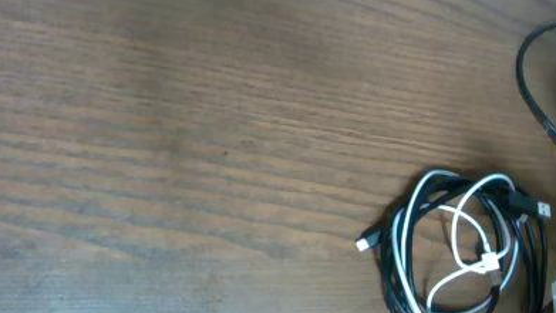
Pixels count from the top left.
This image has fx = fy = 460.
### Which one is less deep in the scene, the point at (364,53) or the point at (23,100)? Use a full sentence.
Measured from the camera, the closer of the point at (364,53) and the point at (23,100) is the point at (23,100).

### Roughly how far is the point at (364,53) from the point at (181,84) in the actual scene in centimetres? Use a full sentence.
Going straight from the point at (364,53) to the point at (181,84) covers 14.1 centimeters.

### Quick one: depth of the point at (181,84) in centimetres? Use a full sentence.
Relative to the camera, the point at (181,84) sits at a depth of 31.9 centimeters.

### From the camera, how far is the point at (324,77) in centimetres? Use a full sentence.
The point at (324,77) has a depth from the camera of 34.8 centimeters.

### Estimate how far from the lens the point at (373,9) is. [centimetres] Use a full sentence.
The camera is separated from the point at (373,9) by 36.6 centimeters.

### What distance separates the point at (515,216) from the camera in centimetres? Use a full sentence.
The distance between the lens and the point at (515,216) is 37.0 centimeters.

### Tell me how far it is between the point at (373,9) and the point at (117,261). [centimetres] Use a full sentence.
Between the point at (373,9) and the point at (117,261), the distance is 26.2 centimeters.

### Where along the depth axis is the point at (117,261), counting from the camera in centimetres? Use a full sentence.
As far as I can tell, the point at (117,261) is 29.5 centimeters from the camera.

